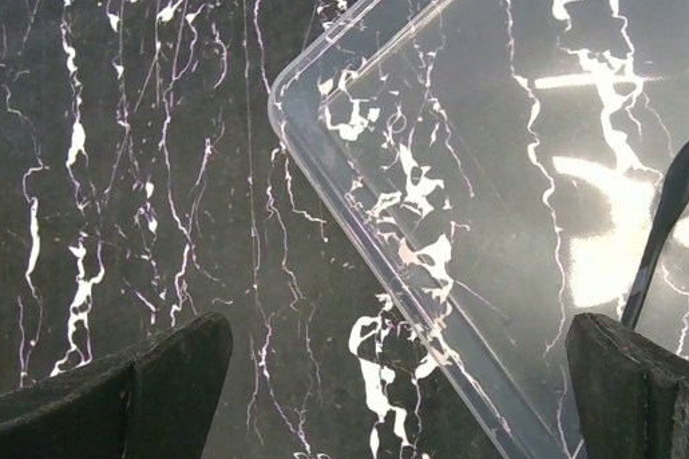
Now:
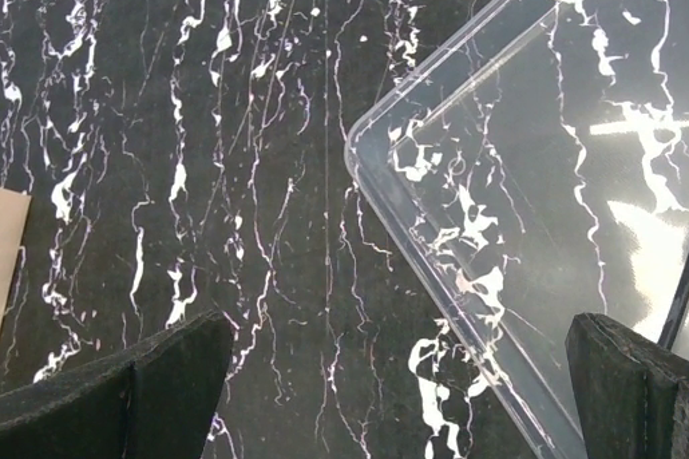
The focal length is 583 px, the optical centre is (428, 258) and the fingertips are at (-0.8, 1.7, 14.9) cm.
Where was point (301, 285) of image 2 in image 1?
[225, 260]
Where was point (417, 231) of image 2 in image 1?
[354, 196]
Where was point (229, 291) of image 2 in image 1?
[142, 268]
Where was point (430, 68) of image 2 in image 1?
[363, 11]
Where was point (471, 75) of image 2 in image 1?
[410, 19]
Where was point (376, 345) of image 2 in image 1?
[312, 325]
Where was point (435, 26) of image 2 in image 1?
out of view
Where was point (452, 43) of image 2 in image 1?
out of view
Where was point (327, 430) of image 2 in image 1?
[260, 420]
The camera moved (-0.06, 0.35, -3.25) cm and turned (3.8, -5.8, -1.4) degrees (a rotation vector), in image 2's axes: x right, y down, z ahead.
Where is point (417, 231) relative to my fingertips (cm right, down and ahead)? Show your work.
Match in image 1: (354, 196)
Lens distortion: small
Without the rotation = (354, 196) rotated by (-3.8, 5.8, 1.4) degrees = (415, 234)
Shift in y = 234 - 231 = 3 px, too small to triangulate
Depth ≈ 33.7 cm
Right of the camera = (x - centre x) · depth / focal length = (417 - 428) · 33.7 / 583 = -0.6 cm
Down from the camera = (y - centre y) · depth / focal length = (231 - 258) · 33.7 / 583 = -1.6 cm
Offset = (right, down, depth) - fingertips = (-0.6, -1.6, 33.7) - (-0.8, 1.7, 14.9) = (0.2, -3.3, 18.8) cm
Is that point where the fingertips would close? no
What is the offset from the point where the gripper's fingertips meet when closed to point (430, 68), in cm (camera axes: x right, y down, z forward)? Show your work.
Match in image 1: (363, 11)
Lens distortion: small, but the point shifts too little to triangulate reliably
Depth ≈ 34.2 cm
Right of the camera = (x - centre x) · depth / focal length = (430 - 428) · 34.2 / 583 = 0.1 cm
Down from the camera = (y - centre y) · depth / focal length = (68 - 258) · 34.2 / 583 = -11.1 cm
Offset = (right, down, depth) - fingertips = (0.1, -11.1, 34.2) - (-0.8, 1.7, 14.9) = (0.9, -12.8, 19.3) cm
Is that point where the fingertips would close? no
